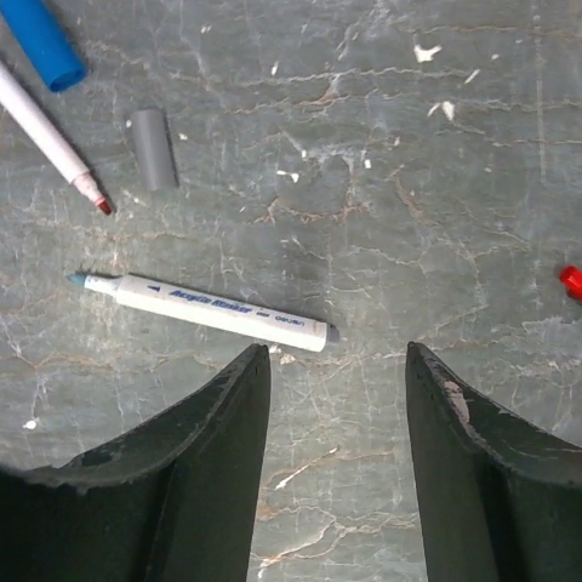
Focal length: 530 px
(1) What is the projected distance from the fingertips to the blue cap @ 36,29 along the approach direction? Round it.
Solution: 11 centimetres
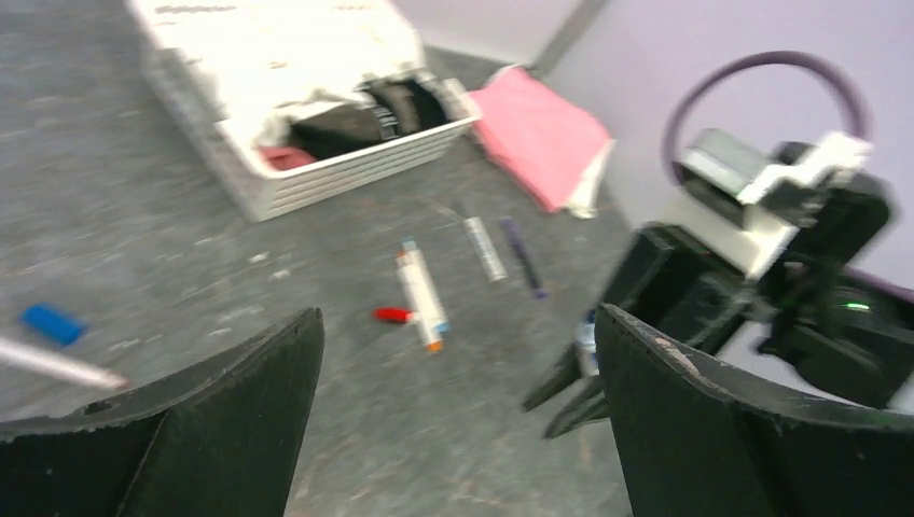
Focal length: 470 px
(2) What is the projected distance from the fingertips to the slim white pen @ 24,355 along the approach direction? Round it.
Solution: 6 centimetres
